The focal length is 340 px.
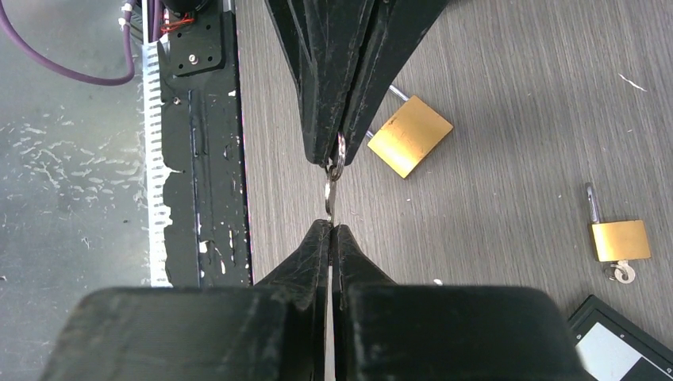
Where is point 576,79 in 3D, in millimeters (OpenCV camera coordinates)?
(214, -100, 305)

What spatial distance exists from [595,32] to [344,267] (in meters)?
0.351

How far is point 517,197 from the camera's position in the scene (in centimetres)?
30.9

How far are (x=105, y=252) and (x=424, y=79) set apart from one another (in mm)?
422

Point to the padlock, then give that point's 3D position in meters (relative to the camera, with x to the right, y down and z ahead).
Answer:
(409,135), at (0.066, -0.052, 0.320)

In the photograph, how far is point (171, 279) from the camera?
1.279 feet

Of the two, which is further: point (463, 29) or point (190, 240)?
point (190, 240)

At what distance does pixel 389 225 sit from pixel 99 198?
0.361 metres

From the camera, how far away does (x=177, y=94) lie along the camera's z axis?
410 mm

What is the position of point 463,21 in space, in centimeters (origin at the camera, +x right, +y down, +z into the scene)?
(12.2, -16.7, 33.5)

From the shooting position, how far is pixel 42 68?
0.471m

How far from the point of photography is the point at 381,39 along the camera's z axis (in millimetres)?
89

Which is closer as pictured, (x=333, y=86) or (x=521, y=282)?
(x=333, y=86)

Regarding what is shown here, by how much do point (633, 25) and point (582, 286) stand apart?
0.232 meters

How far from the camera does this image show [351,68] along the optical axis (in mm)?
94

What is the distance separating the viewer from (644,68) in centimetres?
29.2

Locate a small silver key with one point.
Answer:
(329, 194)

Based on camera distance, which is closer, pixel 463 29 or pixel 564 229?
pixel 564 229

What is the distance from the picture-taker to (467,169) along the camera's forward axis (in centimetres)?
32.2
